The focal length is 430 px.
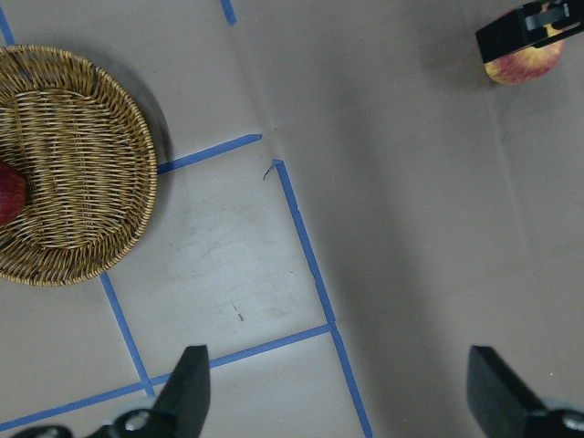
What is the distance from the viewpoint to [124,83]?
46.0cm

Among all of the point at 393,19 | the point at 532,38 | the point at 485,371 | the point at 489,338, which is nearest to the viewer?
the point at 485,371

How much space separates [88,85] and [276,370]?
1.263ft

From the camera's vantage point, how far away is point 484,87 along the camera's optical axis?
0.459m

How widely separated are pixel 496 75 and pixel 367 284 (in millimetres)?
262

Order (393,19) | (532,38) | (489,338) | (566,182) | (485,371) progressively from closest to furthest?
(485,371) < (532,38) < (393,19) < (566,182) < (489,338)

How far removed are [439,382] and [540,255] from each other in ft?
0.634

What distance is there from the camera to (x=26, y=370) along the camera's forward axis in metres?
0.519

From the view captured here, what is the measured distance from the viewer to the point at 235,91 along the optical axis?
0.461 metres

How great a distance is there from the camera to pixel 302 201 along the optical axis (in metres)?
0.482

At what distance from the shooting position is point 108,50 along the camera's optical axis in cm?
45.4

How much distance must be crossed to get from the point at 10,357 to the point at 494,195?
1.986 feet

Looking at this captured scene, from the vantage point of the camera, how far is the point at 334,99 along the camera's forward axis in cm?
46.2

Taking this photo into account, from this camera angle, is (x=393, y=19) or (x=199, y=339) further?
(x=199, y=339)

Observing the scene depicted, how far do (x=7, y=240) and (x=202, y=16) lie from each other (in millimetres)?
331

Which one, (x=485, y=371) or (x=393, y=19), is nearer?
(x=485, y=371)

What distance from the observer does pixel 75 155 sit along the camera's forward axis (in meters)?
0.469

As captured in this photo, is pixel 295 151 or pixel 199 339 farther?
pixel 199 339

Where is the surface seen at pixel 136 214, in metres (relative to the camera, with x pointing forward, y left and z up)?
(0.461, 0.177, 0.004)

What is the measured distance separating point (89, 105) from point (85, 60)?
50 millimetres

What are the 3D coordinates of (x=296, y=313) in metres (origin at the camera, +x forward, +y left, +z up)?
(0.505, 0.005, -0.112)

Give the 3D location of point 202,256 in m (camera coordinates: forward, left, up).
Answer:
(0.494, 0.114, -0.044)

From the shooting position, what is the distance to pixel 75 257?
0.482 meters
